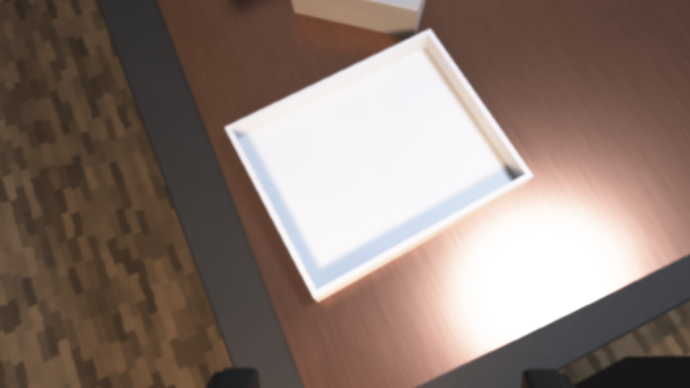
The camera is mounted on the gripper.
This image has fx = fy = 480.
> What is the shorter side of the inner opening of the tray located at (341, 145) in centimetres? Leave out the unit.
13
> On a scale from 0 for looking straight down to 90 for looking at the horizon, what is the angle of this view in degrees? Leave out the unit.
20
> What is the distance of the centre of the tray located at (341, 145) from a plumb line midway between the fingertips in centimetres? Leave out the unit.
15
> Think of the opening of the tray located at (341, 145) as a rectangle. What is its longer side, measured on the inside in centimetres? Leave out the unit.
16
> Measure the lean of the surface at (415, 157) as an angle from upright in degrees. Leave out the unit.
90
